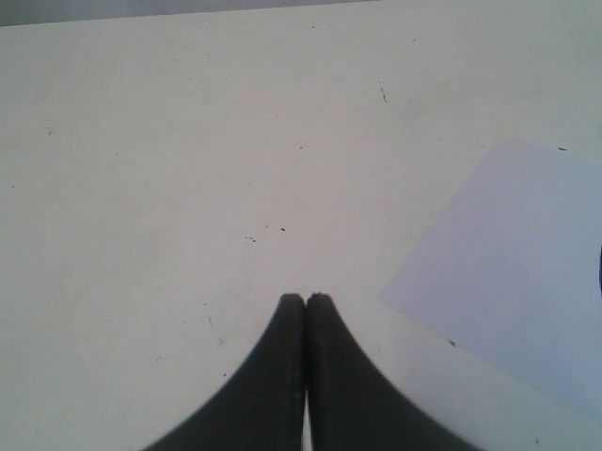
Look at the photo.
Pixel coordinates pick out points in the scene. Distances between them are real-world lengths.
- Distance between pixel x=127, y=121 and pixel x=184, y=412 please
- I get 30.1 centimeters.
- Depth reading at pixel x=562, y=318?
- 26.6 centimeters, roughly.
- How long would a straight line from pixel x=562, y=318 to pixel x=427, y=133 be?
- ~19.5 centimeters
